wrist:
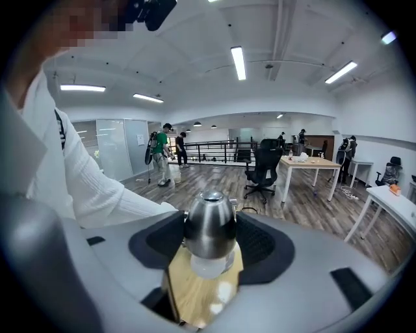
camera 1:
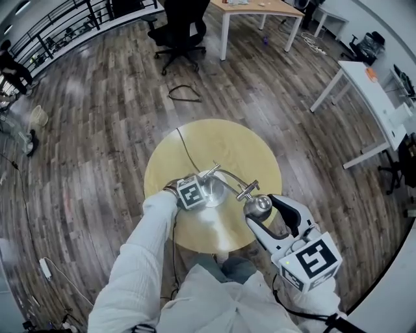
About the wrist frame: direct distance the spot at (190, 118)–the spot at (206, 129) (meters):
1.32
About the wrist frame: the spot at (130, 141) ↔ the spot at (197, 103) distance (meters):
3.32
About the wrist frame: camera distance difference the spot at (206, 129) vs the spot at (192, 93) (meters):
1.58
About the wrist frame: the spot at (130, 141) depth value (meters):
3.37
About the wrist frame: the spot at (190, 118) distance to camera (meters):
4.28
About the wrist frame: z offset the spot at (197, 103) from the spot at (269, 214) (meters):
2.61
